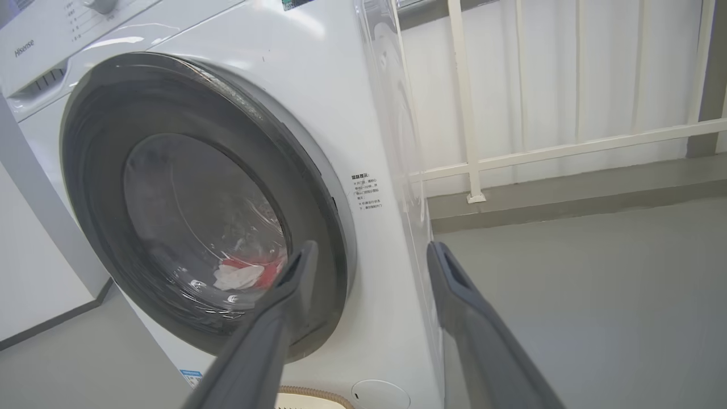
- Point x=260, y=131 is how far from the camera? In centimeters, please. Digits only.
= 27.2
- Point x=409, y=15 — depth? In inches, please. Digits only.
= 31.9
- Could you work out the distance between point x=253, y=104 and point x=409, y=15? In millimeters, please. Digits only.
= 751
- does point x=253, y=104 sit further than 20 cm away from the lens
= yep
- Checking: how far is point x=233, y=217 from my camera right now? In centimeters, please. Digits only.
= 46.4
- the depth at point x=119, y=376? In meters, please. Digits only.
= 0.776
